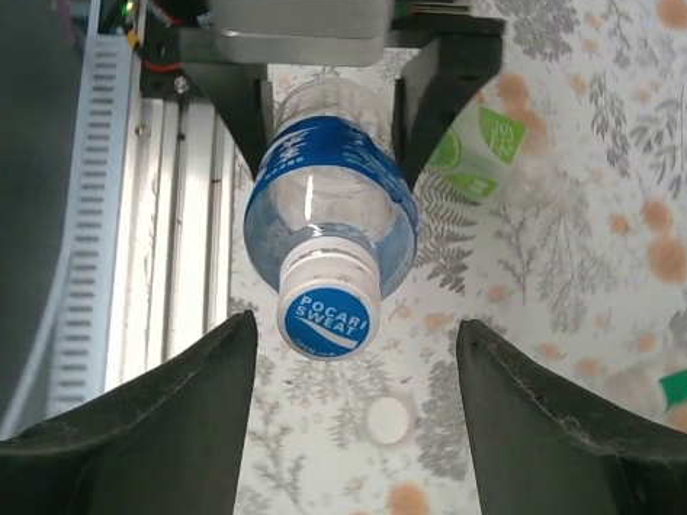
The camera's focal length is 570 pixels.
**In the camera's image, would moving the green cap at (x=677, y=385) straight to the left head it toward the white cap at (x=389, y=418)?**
yes

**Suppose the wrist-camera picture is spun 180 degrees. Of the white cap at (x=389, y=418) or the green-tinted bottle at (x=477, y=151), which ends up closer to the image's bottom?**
the green-tinted bottle

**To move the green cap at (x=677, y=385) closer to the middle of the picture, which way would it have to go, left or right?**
left

